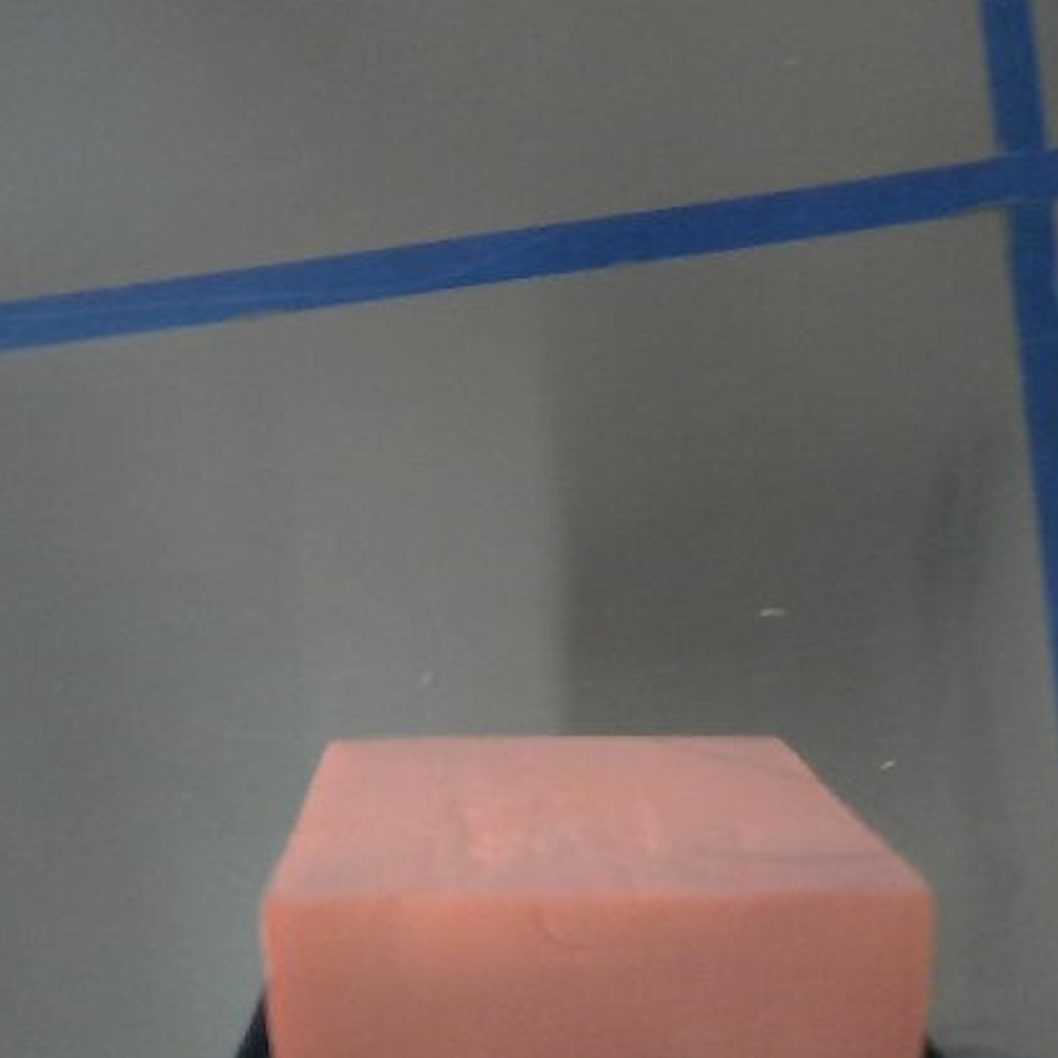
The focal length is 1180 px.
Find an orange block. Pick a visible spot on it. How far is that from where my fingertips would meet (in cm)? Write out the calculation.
Where the fingertips would meet: at (563, 990), depth ~ 16.0 cm
Orange block: at (578, 951), depth ~ 10.4 cm
Forward = object depth - fingertip depth = 10.4 - 16.0 = -5.6 cm
Right of the fingertips ~ -0.2 cm
Down from the fingertips ~ -2.5 cm
Straight-line distance = sqrt(forward**2 + right**2 + down**2) = sqrt((-5.6)**2 + (-0.2)**2 + (-2.5)**2) = 6.1 cm
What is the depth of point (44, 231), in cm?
23.6
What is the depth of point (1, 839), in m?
0.25
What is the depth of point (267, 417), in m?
0.24
